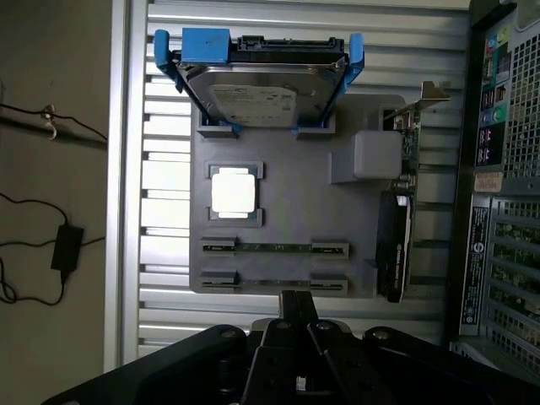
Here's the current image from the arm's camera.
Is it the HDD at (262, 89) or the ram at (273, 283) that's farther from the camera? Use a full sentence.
Between the HDD at (262, 89) and the ram at (273, 283), the one lying at greater depth is the ram.
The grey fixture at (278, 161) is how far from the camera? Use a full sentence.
The distance from the camera to the grey fixture at (278, 161) is 0.336 m.
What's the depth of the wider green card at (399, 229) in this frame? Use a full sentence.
The estimated depth of the wider green card at (399, 229) from the camera is 0.266 m.
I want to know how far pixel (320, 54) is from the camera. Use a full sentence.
From the look of it, pixel (320, 54) is 0.186 m from the camera.
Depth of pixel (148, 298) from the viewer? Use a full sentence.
The camera's distance to pixel (148, 298) comes out to 0.353 m.
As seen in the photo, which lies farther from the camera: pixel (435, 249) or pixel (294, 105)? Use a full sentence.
Checking pixel (435, 249) against pixel (294, 105), the farther from the camera turns out to be pixel (435, 249).
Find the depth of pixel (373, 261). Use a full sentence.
Pixel (373, 261) lies at roughly 0.335 m from the camera.
